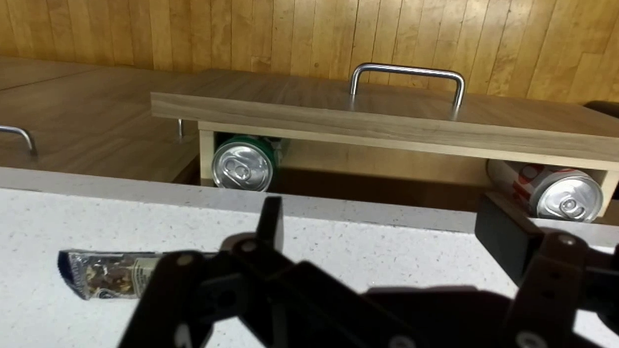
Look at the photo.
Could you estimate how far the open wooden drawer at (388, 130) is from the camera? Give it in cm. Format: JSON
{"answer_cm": 29.0}
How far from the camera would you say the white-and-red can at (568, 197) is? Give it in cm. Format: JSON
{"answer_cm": 30.8}
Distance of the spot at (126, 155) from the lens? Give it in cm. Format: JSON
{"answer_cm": 40.8}
